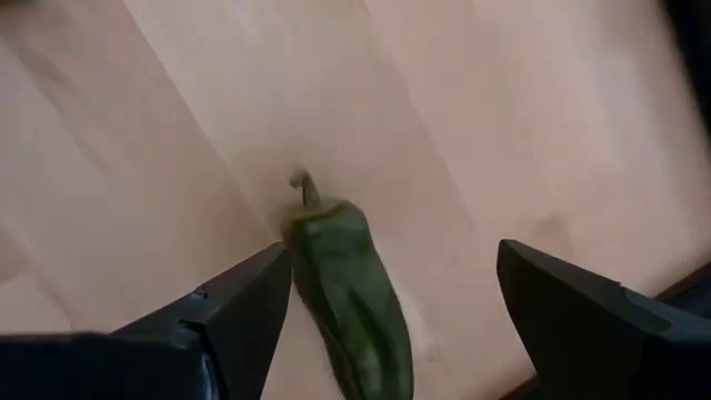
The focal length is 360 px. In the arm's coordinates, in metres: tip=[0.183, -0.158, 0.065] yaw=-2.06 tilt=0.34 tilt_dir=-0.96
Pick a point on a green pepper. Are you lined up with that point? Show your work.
Green pepper: at (350, 295)
Where the gripper would land: (363, 238)
Offset right in the image ≈ -0.005 m
Offset up in the image ≈ -0.024 m
Image right, in the arm's axes = (cos(yaw), sin(yaw)) = (cos(-2.06), sin(-2.06)) = (-0.470, -0.883)
Image up, in the arm's axes = (-sin(yaw), cos(yaw)) = (0.883, -0.470)
Move = offset right × image right + offset up × image up = -0.005 × (-0.470, -0.883) + (-0.024) × (0.883, -0.470) = (-0.019, 0.016) m
New position = tip + move = (0.183, -0.158) + (-0.019, 0.016) = (0.164, -0.142) m
Distance to move = √((-0.019)² + 0.016²) = 0.025 m
Lined up (within 0.02 m)? 0.025 ≥ 0.02, so no
